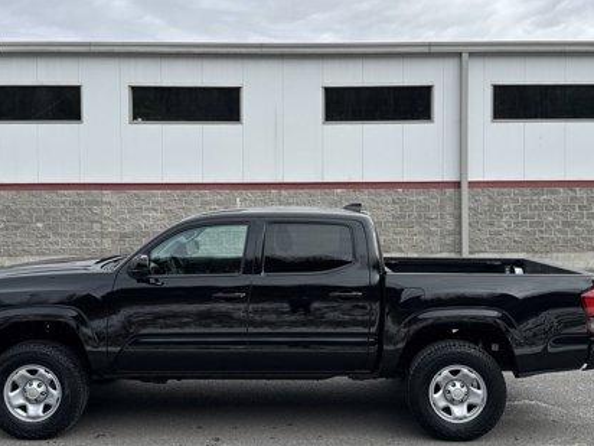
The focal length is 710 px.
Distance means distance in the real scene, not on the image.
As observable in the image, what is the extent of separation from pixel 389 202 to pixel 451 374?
11.5 m

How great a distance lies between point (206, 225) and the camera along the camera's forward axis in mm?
5834

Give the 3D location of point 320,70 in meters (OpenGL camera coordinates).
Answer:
(0.56, 3.63, -16.81)

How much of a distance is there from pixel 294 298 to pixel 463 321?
1.33 m

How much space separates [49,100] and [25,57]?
1137 millimetres

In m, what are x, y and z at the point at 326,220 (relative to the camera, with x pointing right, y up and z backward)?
(0.24, 0.02, -5.89)

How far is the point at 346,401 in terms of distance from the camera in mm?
6623

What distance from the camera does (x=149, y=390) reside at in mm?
7037

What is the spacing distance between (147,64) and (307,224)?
12.0 meters

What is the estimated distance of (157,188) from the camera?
1681 centimetres

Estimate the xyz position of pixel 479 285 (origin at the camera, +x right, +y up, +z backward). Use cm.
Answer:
(144, -49, -563)

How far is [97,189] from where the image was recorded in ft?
55.0

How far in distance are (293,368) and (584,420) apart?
2540 millimetres

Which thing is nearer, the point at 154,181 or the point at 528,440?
the point at 528,440

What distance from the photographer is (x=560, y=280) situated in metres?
5.63

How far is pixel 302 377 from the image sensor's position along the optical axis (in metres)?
5.75

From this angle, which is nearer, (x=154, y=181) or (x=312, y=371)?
(x=312, y=371)

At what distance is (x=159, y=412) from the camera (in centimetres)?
631

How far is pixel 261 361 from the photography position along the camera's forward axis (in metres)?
5.65

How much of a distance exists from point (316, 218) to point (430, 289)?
109cm

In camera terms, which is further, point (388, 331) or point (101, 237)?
point (101, 237)
